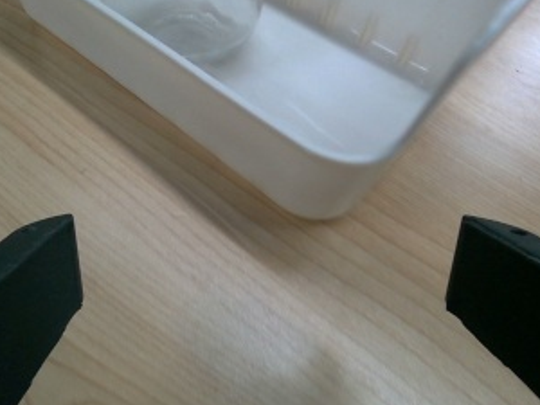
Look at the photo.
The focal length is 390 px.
**Question:** Say the depth of the jar at (195, 22). Report lengths in cm. Roughly is fine. Reply in plain English.
**Answer:** The photo places the jar at (195, 22) at a depth of 22 centimeters.

**Question:** Check the photo: how much farther is the spot at (382, 202) than the spot at (449, 378)? Report lengths in cm. Roughly is fine. Reply in plain English.
**Answer:** Depth-wise, the spot at (382, 202) exceeds the spot at (449, 378) by 4 centimeters.

**Question:** Quick one: depth of the spot at (490, 123)? Report lengths in cm. Roughly is fine. Reply in plain English.
**Answer:** The distance from the camera to the spot at (490, 123) is 22 centimeters.

**Question:** The spot at (429, 152) and the spot at (121, 38): which is further from the camera? Reply in plain English.
**Answer:** Ranking the spot at (429, 152) and the spot at (121, 38) by depth, the farther comes out as the spot at (429, 152).

**Question:** I want to know how far the jar at (195, 22) is from the spot at (429, 152). Report lengths in cm. Roughly is fine. Reply in plain English.
**Answer:** A string stretched from the jar at (195, 22) to the spot at (429, 152) would measure 15 centimeters.

**Question:** What distance separates the spot at (89, 377) from the camera? Report lengths in cm. Roughly is fine. Reply in plain English.
**Answer:** The spot at (89, 377) appears at a camera distance of 12 centimeters.

**Question:** Need depth of the spot at (389, 387) from the camera. Report lengths in cm. Roughly is fine. Reply in plain English.
**Answer:** Looking through the camera, the spot at (389, 387) is about 14 centimeters away.

**Question:** Length of the straight line joining the spot at (89, 377) and the spot at (382, 202)? Report lengths in cm. Roughly is fine. Reply in plain English.
**Answer:** Taking depth into account, the spot at (89, 377) and the spot at (382, 202) are 13 centimeters apart.

